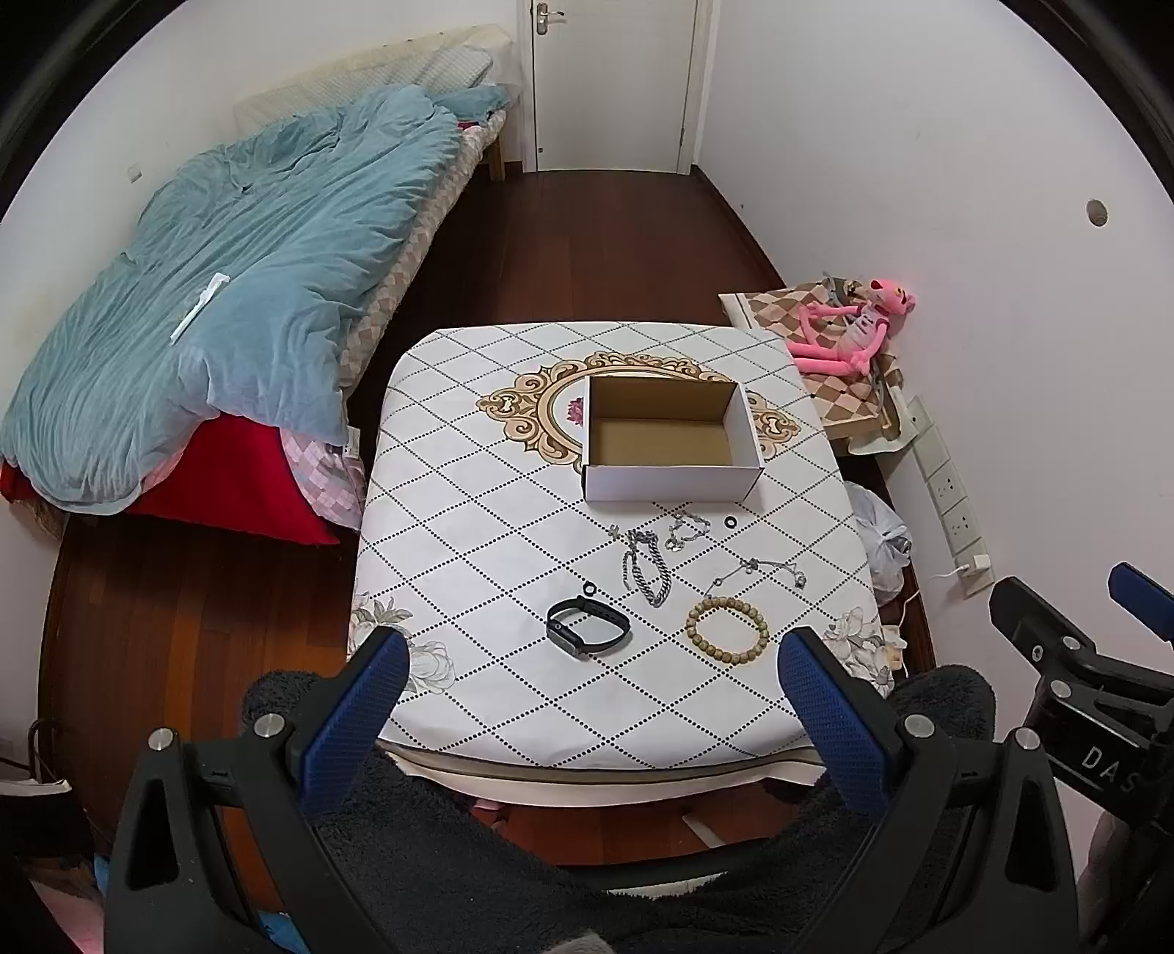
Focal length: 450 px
[request] Sweeping your gaze from the left side of the picture, which of the pink plush toy or the black wristband would you notice later?
[reply] the pink plush toy
[request] Seen from the reverse side of a transparent slide of this photo, which side of the black wristband is the pink plush toy on: left or right?
[reply] left
[request] In a NumPy image array indexed as img[row, col] with row 0 at the top, is the row index of the black wristband larger than that of the pink plush toy?
[reply] yes
